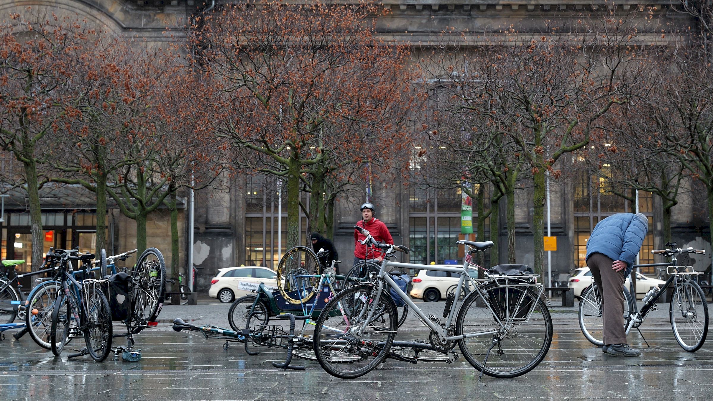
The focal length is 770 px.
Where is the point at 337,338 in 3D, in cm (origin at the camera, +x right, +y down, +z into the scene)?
(-19, 134, 750)

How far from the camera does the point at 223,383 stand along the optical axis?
23.7 feet

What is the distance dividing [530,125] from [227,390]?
673 inches

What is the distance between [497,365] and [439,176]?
1011 inches

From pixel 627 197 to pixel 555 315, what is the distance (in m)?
16.8

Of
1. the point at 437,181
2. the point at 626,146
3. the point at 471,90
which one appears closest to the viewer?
the point at 471,90

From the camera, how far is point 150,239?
38406 millimetres

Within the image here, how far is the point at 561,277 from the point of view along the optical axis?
38.2 meters

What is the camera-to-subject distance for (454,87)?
23672mm

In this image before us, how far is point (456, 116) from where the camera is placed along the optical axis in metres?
27.0

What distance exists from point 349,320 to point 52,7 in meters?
34.7

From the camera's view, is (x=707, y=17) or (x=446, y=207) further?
(x=446, y=207)

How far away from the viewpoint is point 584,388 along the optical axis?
267 inches

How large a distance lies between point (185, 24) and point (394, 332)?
31.3 m

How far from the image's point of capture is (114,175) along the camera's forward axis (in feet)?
95.8

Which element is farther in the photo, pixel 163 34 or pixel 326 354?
pixel 163 34

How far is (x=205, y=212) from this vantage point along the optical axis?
39500 millimetres

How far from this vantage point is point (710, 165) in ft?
87.8

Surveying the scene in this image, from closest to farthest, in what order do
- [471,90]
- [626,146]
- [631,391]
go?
1. [631,391]
2. [471,90]
3. [626,146]

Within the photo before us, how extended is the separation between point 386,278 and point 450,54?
22514mm

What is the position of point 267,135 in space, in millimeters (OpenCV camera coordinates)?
(-2456, -1792, 21297)

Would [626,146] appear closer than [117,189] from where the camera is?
Yes

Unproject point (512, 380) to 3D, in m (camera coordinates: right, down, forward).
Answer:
(1.49, 1.72, 7.37)
